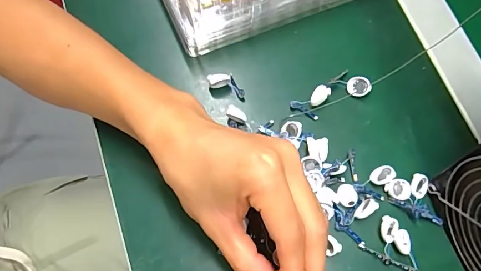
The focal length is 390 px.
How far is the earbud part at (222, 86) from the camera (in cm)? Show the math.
Edge pixels: (207, 80), (243, 90)
Physical span ≈ 3.2 cm
Apparent span = √((243 - 207)² + (90 - 80)²) = 37 px
Depth = focal length · physical span / apparent span = 390 · 3.2 / 37 = 33.7 cm
